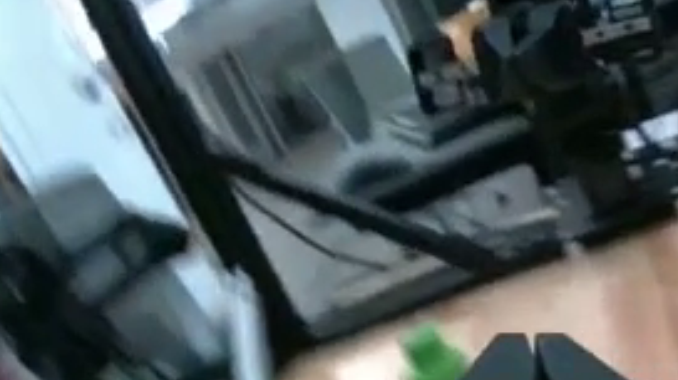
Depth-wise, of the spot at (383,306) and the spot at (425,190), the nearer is the spot at (383,306).
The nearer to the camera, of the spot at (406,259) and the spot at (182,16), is the spot at (406,259).
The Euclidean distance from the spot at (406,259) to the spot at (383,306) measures 102 mm.
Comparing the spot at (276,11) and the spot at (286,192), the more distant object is the spot at (276,11).
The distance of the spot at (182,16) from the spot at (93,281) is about 3683 mm.
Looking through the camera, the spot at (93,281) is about 889 mm away.
